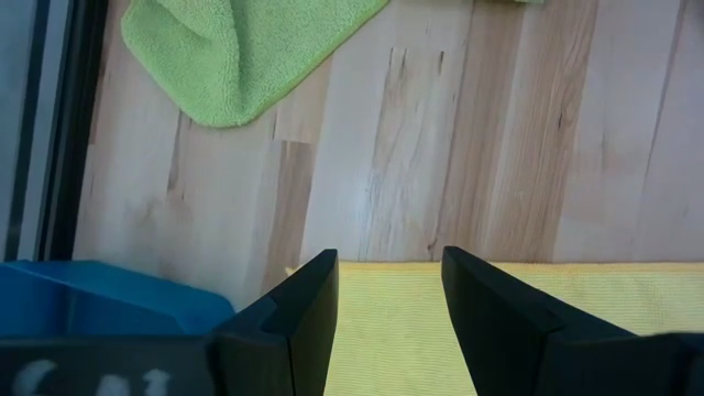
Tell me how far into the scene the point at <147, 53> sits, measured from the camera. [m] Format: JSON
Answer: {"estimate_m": 0.300}
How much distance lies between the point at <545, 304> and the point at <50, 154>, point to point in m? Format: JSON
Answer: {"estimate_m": 0.410}
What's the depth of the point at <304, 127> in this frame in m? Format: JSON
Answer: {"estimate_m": 0.277}
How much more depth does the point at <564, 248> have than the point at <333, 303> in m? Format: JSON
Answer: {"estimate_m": 0.138}
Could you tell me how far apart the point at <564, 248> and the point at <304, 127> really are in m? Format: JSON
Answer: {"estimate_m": 0.203}
